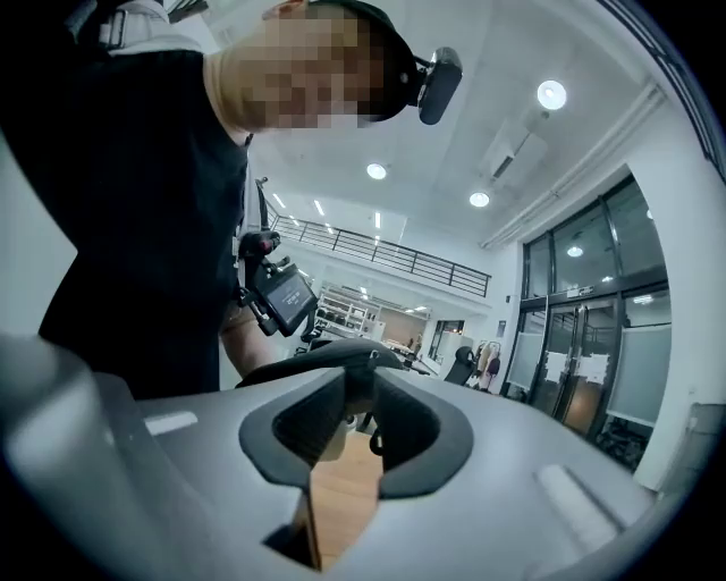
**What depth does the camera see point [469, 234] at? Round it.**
4.3 m

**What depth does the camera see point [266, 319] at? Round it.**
0.2 m

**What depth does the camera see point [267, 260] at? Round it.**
0.2 m

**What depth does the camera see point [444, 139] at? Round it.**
2.5 m

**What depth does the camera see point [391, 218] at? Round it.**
4.6 m

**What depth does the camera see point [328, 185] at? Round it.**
4.2 m

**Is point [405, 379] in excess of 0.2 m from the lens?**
no

